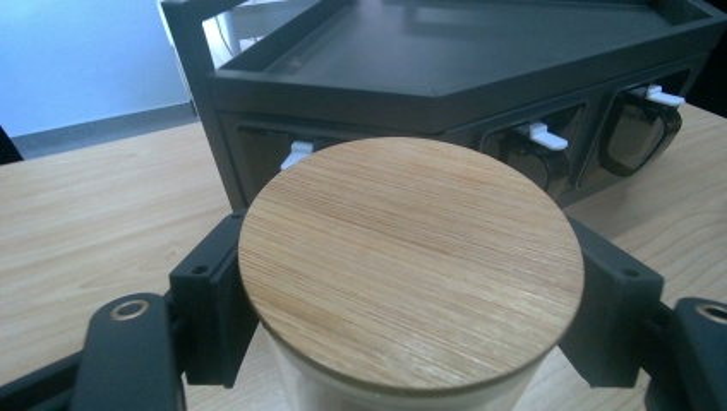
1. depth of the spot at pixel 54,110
roughly 54.9 in
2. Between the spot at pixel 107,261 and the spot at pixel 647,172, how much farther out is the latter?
roughly 3.5 in
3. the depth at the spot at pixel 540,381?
roughly 8.7 in
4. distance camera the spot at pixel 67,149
roughly 57.6 in
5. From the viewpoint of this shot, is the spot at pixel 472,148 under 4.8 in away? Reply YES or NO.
NO
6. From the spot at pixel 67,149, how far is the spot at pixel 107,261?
roughly 61.0 in
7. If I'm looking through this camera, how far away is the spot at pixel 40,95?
roughly 53.0 in
